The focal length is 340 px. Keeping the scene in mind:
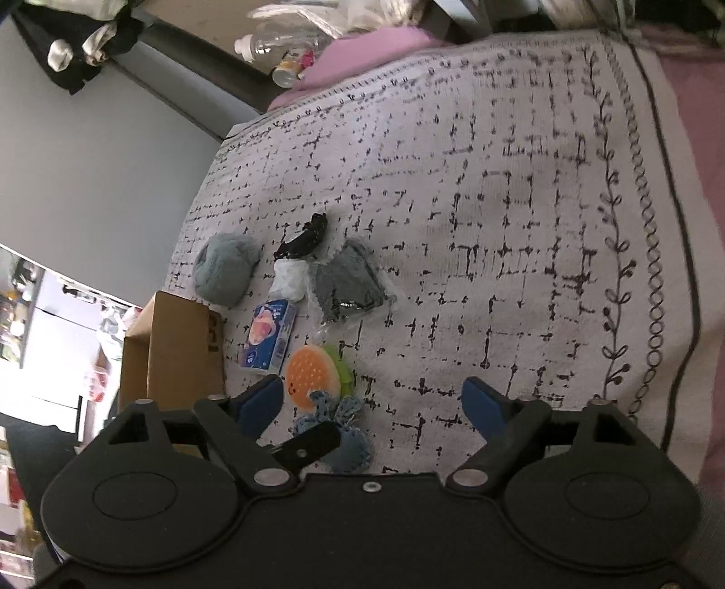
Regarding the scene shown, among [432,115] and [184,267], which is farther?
[184,267]

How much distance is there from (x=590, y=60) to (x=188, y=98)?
1588mm

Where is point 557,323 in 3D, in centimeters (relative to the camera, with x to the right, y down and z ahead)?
(11.9, 1.6, 19.5)

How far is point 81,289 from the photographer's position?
1.191m

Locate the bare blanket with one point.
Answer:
(499, 227)

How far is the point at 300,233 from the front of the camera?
342mm

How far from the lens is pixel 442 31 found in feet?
1.433

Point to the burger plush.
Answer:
[313,372]

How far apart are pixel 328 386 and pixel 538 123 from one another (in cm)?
28.3

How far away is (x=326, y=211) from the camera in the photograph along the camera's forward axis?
1.178ft

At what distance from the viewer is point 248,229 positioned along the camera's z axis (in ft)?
1.467

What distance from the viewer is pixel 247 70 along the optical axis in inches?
23.60

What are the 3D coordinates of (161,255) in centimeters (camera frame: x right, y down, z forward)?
(-97.3, -19.9, 134.4)

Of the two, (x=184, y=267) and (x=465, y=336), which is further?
(x=184, y=267)

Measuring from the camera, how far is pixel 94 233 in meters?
1.052

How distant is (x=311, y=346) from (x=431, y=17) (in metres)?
0.613

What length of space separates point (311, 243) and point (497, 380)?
0.218 metres

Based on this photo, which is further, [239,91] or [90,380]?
[90,380]

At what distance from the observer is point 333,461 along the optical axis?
0.764 feet
